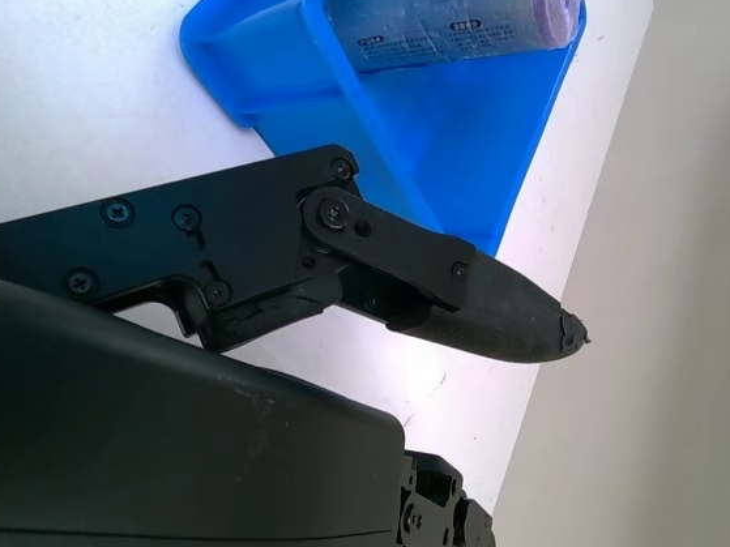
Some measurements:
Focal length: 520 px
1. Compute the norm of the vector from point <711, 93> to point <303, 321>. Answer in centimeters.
Approx. 77.3 centimeters
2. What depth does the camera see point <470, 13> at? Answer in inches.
Approx. 8.5 inches
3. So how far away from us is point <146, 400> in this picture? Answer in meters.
Approx. 0.061 meters
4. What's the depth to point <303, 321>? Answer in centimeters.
Approx. 27.9 centimeters
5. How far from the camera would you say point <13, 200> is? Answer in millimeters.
Approx. 168 millimeters
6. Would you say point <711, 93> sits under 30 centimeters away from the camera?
No
